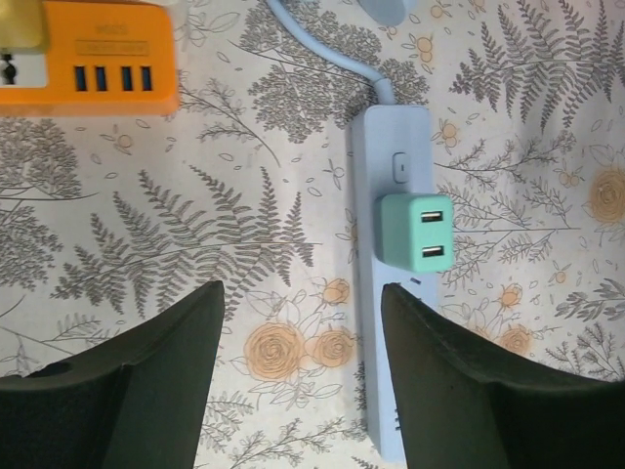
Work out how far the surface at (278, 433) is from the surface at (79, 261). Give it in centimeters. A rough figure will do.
approximately 17 cm
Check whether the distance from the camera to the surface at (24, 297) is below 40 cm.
yes
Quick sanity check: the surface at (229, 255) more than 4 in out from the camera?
yes
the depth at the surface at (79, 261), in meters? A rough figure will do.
approximately 0.24 m
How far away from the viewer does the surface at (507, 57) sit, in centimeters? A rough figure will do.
approximately 30 cm
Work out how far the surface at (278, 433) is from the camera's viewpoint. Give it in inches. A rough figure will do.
approximately 11 in
